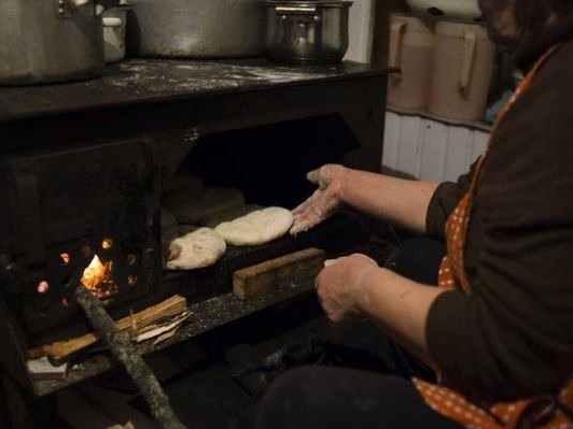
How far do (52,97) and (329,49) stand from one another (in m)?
0.77

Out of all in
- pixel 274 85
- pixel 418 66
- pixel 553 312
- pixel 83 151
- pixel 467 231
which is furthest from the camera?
pixel 418 66

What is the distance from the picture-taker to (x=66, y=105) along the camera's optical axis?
3.84ft

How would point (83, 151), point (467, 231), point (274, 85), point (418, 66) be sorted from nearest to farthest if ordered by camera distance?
point (467, 231) < point (83, 151) < point (274, 85) < point (418, 66)

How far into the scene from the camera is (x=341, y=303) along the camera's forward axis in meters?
1.15

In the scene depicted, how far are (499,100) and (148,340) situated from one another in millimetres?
1425

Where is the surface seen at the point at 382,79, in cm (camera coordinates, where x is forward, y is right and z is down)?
(176, 24, -34)

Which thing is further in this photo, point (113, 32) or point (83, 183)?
point (113, 32)

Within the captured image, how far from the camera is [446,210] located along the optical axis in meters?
1.46

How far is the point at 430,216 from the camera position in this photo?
1.48 meters

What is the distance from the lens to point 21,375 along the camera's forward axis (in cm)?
127

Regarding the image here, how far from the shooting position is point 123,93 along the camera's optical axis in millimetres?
1309

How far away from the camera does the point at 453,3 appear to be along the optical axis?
7.06 ft

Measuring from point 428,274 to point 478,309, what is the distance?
0.50 metres

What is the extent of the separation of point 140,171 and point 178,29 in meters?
0.55

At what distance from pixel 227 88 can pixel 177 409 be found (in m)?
0.71

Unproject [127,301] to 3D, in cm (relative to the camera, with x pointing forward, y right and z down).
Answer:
(141, -32, 18)

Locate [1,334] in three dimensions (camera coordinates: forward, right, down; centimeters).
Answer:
(126, -51, 22)

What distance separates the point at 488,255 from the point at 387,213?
25.5 inches

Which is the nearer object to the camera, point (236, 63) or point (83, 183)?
point (83, 183)

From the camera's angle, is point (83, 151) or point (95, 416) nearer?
point (83, 151)

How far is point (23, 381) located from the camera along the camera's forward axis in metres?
1.27

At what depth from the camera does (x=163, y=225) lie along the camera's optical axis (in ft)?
5.39
